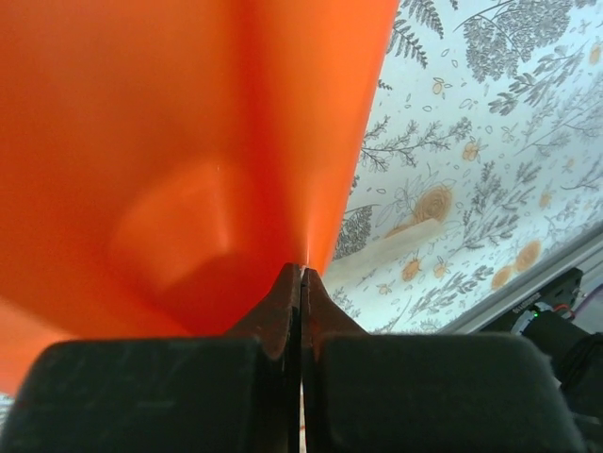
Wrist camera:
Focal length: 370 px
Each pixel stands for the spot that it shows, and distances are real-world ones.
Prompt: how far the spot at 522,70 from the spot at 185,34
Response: About 0.250 metres.

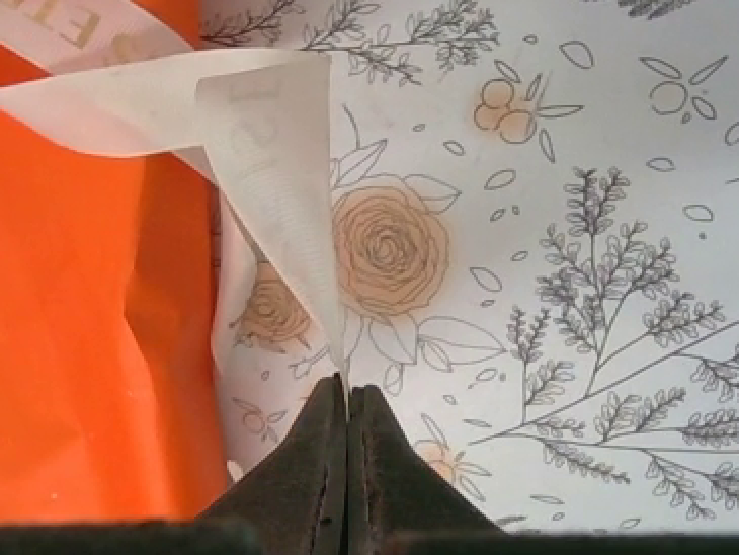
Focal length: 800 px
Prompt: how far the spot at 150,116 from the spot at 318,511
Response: About 0.130 metres.

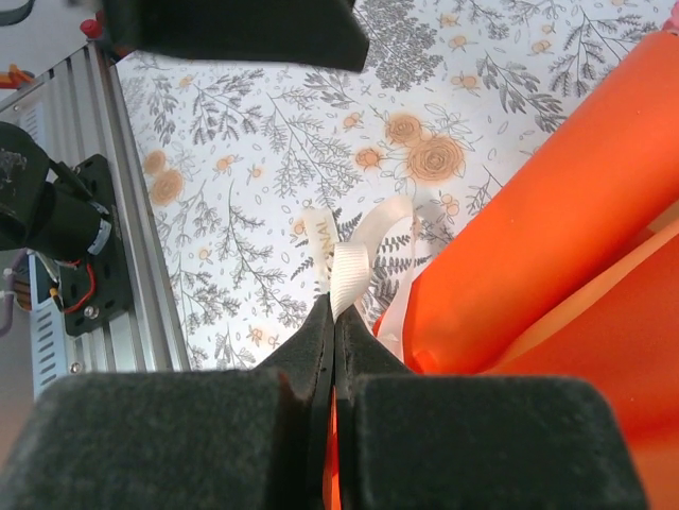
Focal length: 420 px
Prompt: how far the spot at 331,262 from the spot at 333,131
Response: About 0.127 metres.

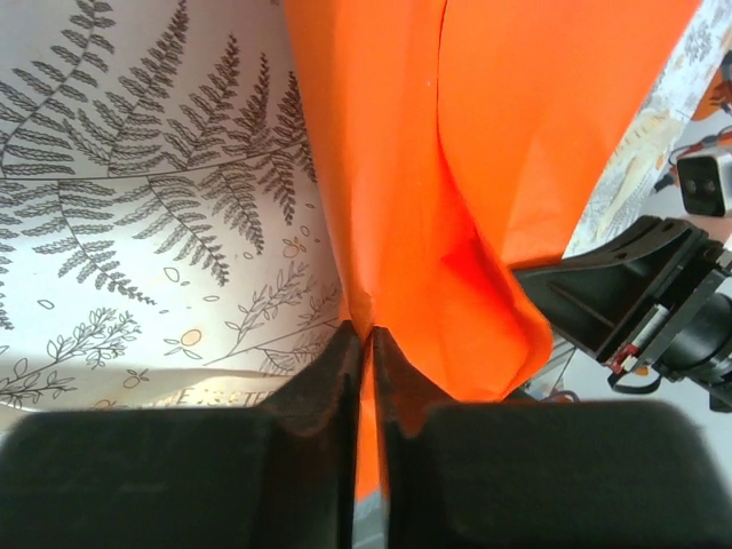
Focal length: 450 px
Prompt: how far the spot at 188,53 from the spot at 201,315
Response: About 0.099 metres.

